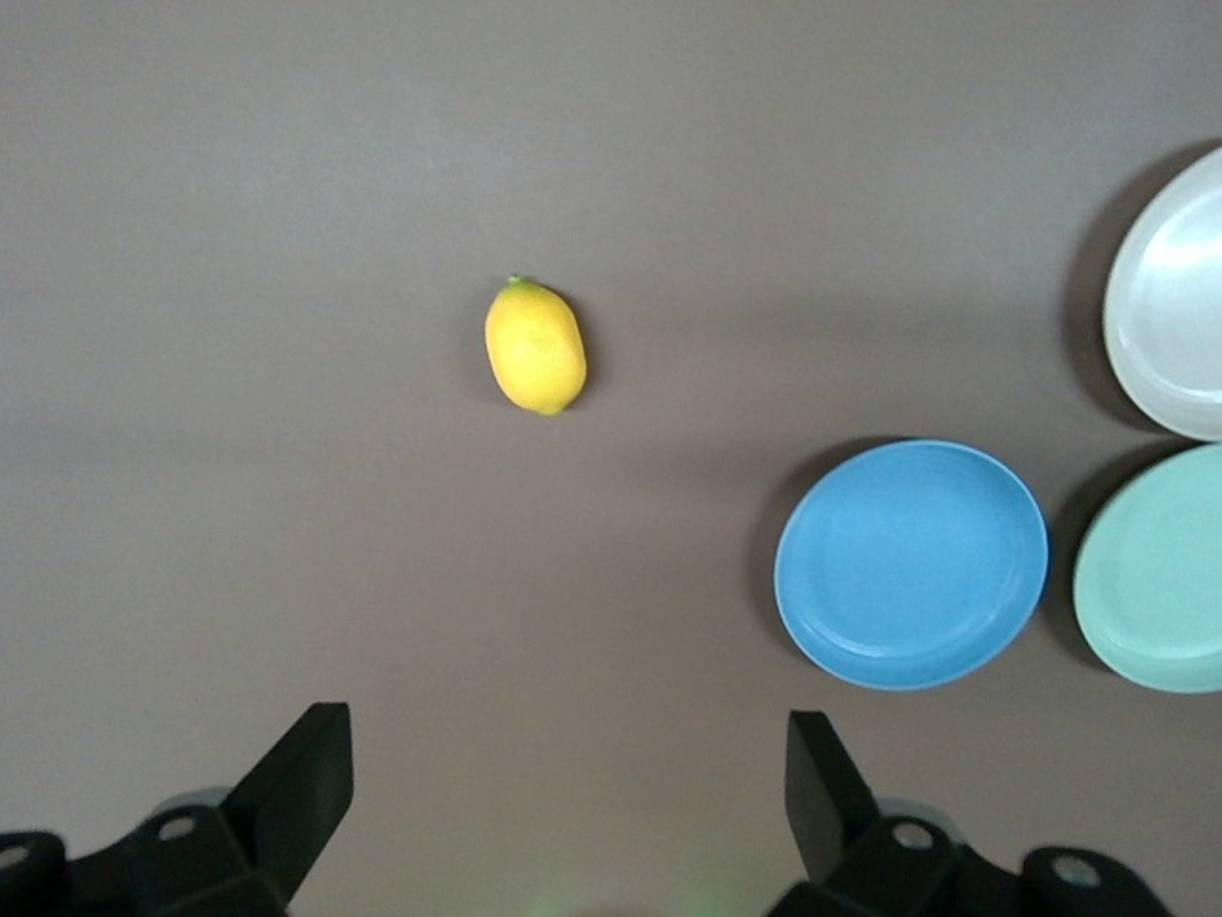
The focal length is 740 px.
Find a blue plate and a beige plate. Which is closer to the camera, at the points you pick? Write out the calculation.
Blue plate: at (911, 564), depth ≈ 55.9 cm
Beige plate: at (1175, 325), depth ≈ 50.0 cm
Depths: 50.0 < 55.9
Closer to the camera: beige plate
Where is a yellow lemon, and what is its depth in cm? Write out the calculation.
Location: (535, 346)
Opposite edges: (515, 275), (554, 413)
Size in the image = √((554 - 515)² + (413 - 275)²) = 143 px
Actual size ≈ 9.4 cm
Depth = focal length × actual size / size in the image = 740 × 9.4 / 143 = 48.6 cm
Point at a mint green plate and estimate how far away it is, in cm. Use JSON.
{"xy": [1165, 574], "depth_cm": 55.2}
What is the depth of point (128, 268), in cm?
51.9
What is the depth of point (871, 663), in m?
0.577
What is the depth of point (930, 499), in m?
0.544
